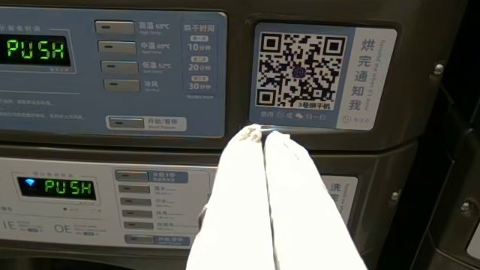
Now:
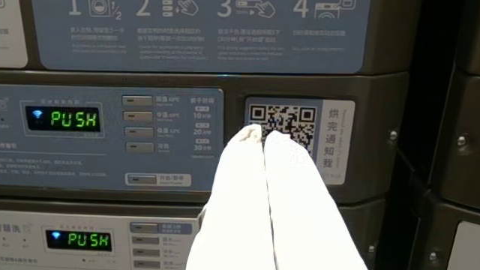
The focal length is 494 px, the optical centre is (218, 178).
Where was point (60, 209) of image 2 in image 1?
[31, 155]
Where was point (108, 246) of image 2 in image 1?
[91, 194]
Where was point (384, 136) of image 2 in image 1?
[427, 71]
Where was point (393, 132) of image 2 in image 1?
[439, 65]
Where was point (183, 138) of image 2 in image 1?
[175, 74]
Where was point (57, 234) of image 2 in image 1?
[31, 181]
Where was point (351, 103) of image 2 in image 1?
[391, 32]
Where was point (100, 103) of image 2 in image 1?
[67, 30]
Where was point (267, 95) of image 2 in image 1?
[284, 21]
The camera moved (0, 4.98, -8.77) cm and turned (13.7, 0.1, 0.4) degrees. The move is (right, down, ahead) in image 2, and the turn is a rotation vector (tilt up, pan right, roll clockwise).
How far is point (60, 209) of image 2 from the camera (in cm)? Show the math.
Match in image 1: (31, 155)
Lens distortion: small
Corrected for the turn = (31, 155) rotated by (-13.7, -0.1, -0.4) degrees = (27, 276)
Shift in y = 276 − 209 = 67 px
Pixels from centre = 276 − 178 = 98 px
Depth = (focal length × move down − pixels from centre × move ahead) ÷ shift = (494 × 4.98 − 98 × (-8.77)) ÷ 67 = (2460.12 − (-859.46)) ÷ 67 = 3319.58 ÷ 67 = 49.5 cm
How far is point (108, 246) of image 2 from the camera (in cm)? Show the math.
Match in image 1: (91, 194)
Lens distortion: small
Corrected for the turn = (91, 194) rotated by (-13.7, -0.1, -0.4) degrees = (86, 316)
Shift in y = 316 − 246 = 70 px
Pixels from centre = 316 − 178 = 138 px
Depth = (focal length × move down − pixels from centre × move ahead) ÷ shift = (494 × 4.98 − 138 × (-8.77)) ÷ 70 = (2460.12 − (-1210.26)) ÷ 70 = 3670.38 ÷ 70 = 52.4 cm
